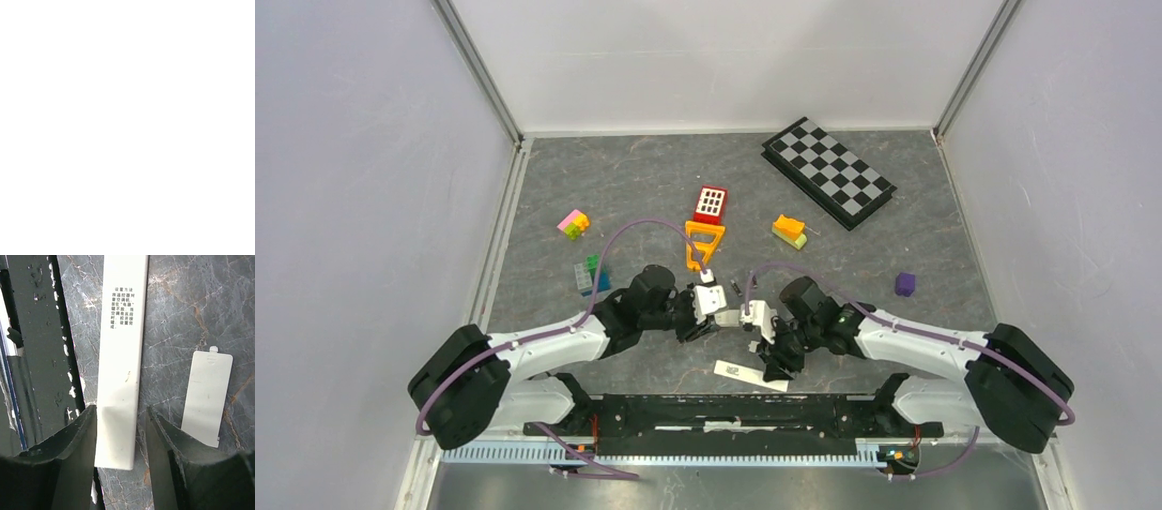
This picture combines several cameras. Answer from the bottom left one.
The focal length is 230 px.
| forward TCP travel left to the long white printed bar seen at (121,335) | 4.2 centimetres |
